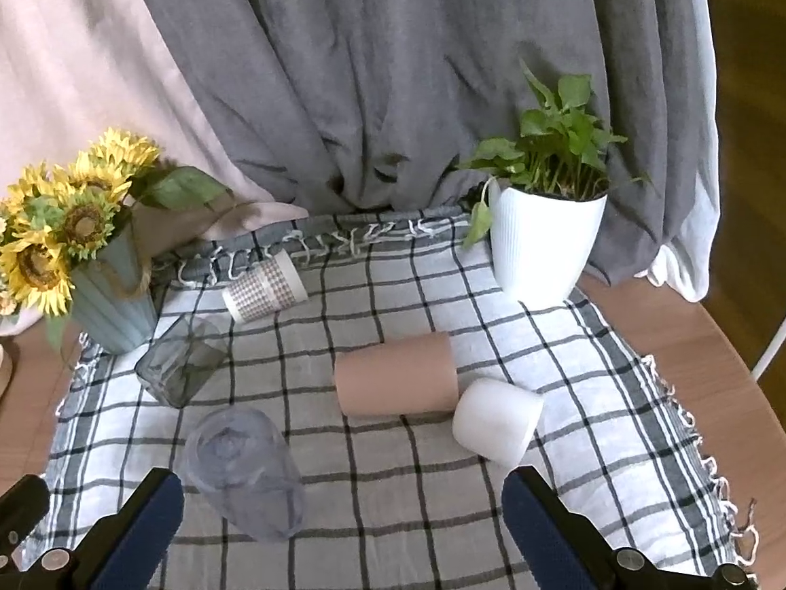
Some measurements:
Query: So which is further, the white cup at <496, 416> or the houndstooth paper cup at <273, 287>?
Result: The houndstooth paper cup.
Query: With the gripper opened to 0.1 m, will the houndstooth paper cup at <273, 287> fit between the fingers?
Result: Yes.
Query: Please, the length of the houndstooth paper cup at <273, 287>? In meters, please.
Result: 0.095 m.
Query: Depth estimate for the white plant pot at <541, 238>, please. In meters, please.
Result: 0.401 m.
